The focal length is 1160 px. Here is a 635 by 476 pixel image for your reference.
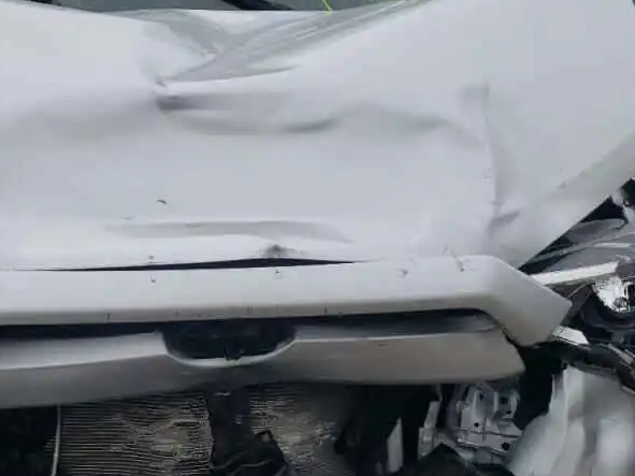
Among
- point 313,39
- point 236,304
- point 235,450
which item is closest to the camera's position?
point 236,304

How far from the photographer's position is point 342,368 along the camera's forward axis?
6.09 feet

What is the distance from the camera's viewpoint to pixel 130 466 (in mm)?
2080

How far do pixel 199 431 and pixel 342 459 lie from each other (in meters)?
0.30

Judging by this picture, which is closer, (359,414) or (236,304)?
(236,304)

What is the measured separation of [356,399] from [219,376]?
439mm

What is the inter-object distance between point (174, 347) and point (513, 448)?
2.33 feet

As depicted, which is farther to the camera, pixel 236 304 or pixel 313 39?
pixel 313 39

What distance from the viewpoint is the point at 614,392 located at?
6.77 ft

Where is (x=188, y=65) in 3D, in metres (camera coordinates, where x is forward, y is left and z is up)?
(2.35, 0.26, 0.35)

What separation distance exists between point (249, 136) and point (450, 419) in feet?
2.09

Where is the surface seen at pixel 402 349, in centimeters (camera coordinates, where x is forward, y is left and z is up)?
(184, -13, -18)

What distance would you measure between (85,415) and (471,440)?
705 millimetres

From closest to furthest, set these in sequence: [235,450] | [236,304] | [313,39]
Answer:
[236,304], [235,450], [313,39]

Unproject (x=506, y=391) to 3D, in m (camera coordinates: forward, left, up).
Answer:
(2.16, -0.34, -0.28)

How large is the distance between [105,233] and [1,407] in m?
0.34

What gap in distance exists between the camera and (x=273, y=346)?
6.01 feet

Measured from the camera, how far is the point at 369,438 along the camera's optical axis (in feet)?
7.22

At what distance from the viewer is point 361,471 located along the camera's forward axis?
7.31ft

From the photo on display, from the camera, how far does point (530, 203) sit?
7.11 ft

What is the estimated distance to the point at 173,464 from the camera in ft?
6.90

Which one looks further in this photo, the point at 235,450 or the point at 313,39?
the point at 313,39

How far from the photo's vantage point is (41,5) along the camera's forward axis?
8.22 ft
